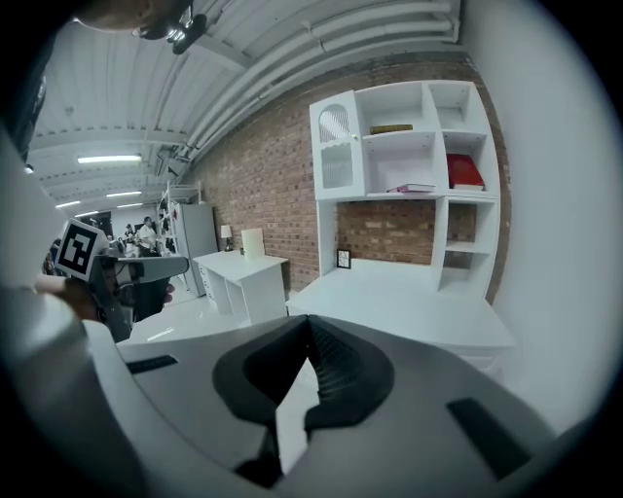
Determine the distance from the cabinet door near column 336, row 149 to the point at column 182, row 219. 2.30 m
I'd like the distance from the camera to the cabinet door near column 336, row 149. 0.75 m
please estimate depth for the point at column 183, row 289 2.33 m
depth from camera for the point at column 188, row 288 2.28 m
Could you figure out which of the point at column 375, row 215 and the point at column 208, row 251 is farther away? The point at column 208, row 251
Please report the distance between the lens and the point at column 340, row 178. 0.78 m
